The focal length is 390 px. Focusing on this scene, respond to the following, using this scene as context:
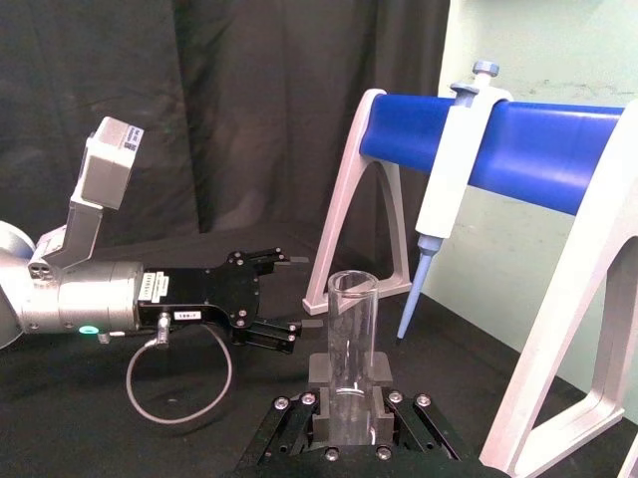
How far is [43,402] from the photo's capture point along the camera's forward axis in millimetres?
357

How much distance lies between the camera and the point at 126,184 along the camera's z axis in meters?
0.232

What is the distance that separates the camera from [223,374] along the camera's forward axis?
39.7 centimetres

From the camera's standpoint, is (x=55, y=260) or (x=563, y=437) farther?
(x=563, y=437)

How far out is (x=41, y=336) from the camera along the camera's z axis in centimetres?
44.5

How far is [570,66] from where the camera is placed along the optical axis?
610 mm

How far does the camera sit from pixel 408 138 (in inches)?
15.14

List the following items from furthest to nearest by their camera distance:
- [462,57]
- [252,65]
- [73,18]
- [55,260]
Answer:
[462,57] → [252,65] → [73,18] → [55,260]

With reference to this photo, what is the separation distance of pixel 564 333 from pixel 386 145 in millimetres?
246

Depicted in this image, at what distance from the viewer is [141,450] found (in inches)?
12.37

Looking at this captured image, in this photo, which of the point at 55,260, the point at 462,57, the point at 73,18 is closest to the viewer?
the point at 55,260

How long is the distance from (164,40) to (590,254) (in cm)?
62.9

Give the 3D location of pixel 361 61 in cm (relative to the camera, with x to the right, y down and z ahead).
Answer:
(8.3, -34.5, 75.4)

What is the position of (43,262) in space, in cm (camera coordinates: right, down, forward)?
(-19.0, 1.6, 26.9)

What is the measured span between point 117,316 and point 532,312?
0.722 metres

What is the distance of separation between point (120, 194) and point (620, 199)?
29.2cm

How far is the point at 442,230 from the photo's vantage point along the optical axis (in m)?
0.318

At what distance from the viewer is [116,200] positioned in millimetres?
236

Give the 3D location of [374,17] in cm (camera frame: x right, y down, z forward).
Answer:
(10.5, -41.6, 72.8)

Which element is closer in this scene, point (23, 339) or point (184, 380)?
point (184, 380)

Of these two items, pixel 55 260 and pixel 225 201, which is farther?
pixel 225 201

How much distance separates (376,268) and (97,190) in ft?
1.559

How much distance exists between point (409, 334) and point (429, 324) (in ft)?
0.116
